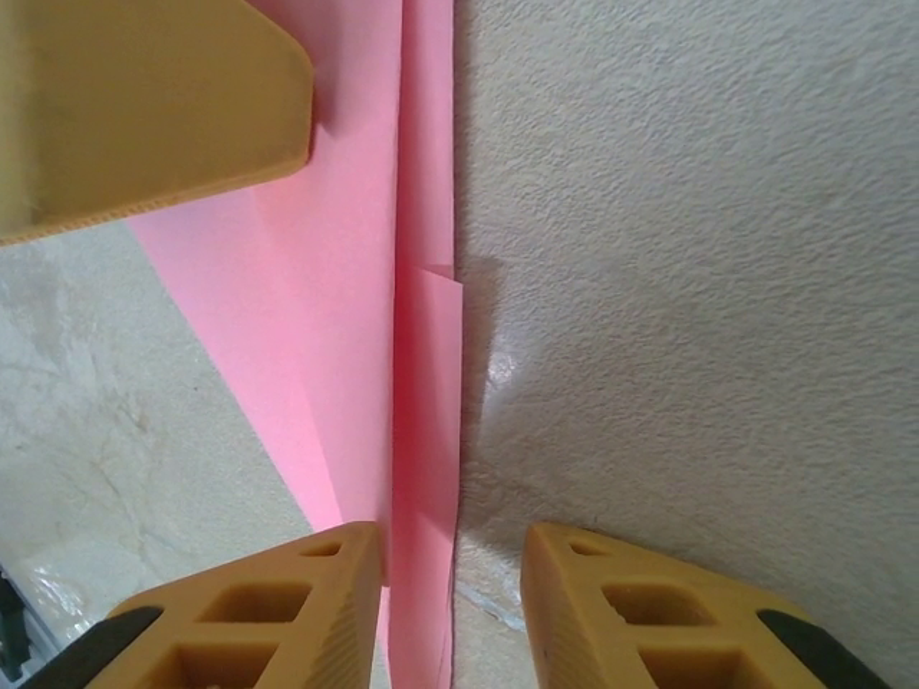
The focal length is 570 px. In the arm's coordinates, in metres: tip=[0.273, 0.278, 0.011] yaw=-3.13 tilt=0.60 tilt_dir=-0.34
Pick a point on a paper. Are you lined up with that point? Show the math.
Paper: at (424, 431)
Spot straight below the gripper: (476, 529)
Error right in the picture ~ -0.009 m
Error up in the picture ~ 0.017 m
Picture right, in the arm's axes = (cos(yaw), sin(yaw)) = (cos(-3.13), sin(-3.13)) = (-1.000, -0.012)
Picture up, in the arm's axes = (-sin(yaw), cos(yaw)) = (0.012, -1.000)
Move = error right * picture right + error up * picture up = -0.009 * (-1.000, -0.012) + 0.017 * (0.012, -1.000) = (0.009, -0.017) m
Target = tip + move = (0.273, 0.278) + (0.009, -0.017) = (0.282, 0.261) m
Length of the move = sqrt(0.009**2 + (-0.017)**2) = 0.019 m
Lined up (within 0.02 m)? 0.019 < 0.02, so yes
